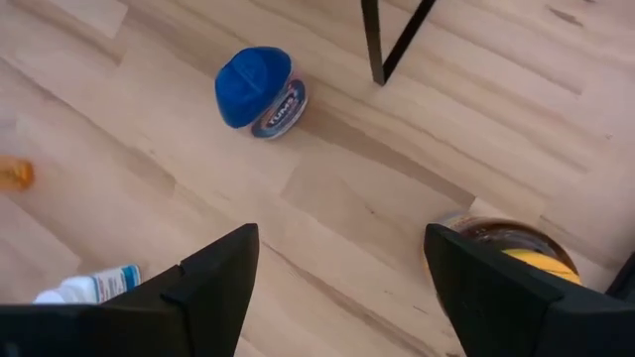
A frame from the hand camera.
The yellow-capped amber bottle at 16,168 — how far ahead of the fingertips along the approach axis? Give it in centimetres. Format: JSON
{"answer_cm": 25.6}
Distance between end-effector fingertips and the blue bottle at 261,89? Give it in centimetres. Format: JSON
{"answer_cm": 15.7}
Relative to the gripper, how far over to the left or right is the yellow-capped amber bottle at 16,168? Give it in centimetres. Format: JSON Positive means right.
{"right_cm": -35.9}
